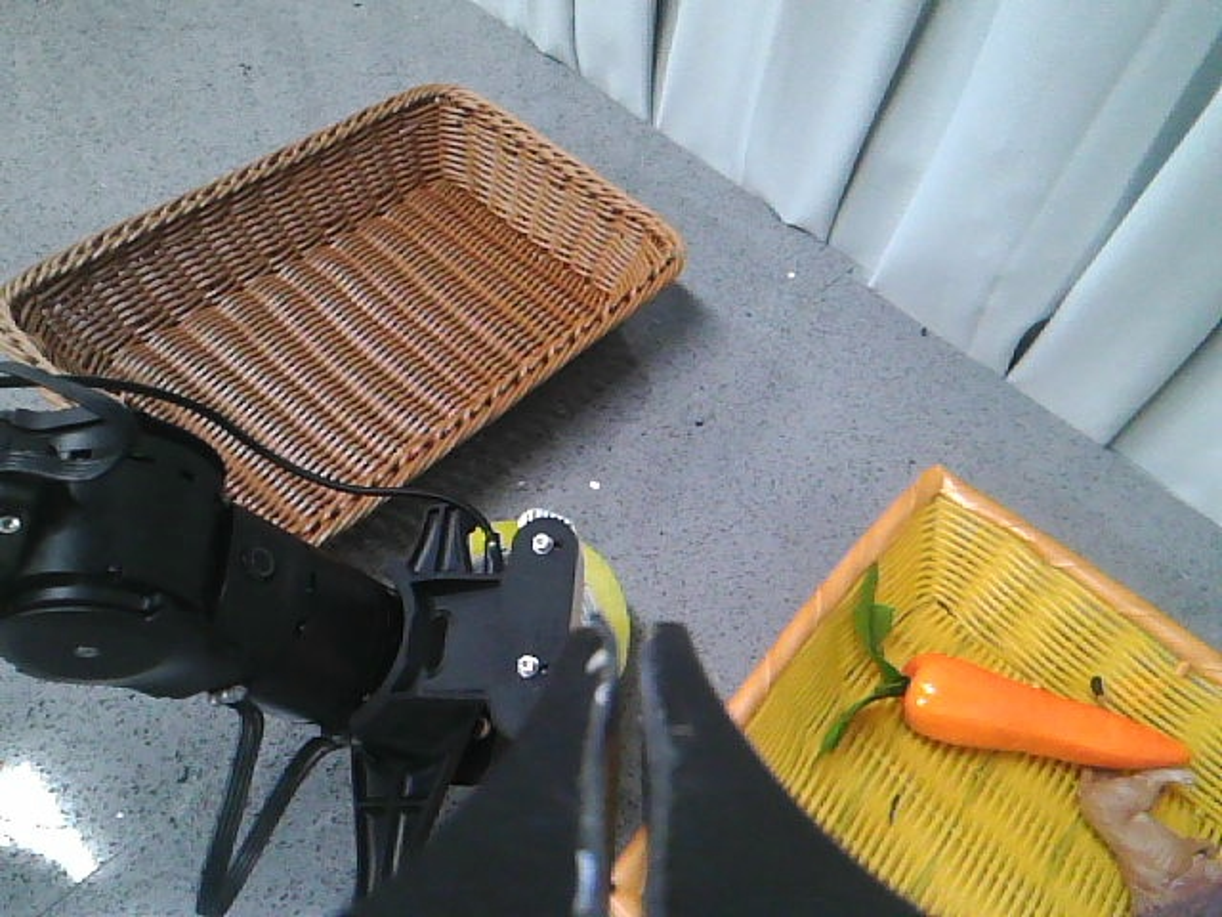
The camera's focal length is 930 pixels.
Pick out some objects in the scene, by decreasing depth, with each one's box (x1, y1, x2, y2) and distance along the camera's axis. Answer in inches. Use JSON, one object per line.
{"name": "brown wicker basket", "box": [0, 86, 684, 543], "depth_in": 23.8}
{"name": "white curtain", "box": [479, 0, 1222, 522], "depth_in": 20.8}
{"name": "orange toy carrot", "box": [823, 567, 1190, 770], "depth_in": 17.7}
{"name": "yellow wooden tray", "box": [727, 468, 1222, 917], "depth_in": 17.7}
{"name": "pinkish brown object", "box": [1079, 768, 1222, 917], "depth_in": 16.6}

